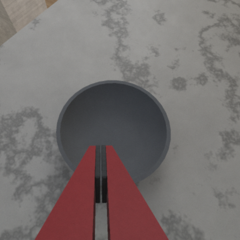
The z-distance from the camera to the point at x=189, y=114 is 17.9 cm.
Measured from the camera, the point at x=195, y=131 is 17.2 cm away.
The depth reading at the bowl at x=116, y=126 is 16.4 cm.
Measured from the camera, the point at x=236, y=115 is 18.2 cm away.
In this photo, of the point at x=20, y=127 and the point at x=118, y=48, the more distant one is the point at x=118, y=48.
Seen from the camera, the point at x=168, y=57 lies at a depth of 20.6 cm.
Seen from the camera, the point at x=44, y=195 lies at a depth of 14.1 cm.
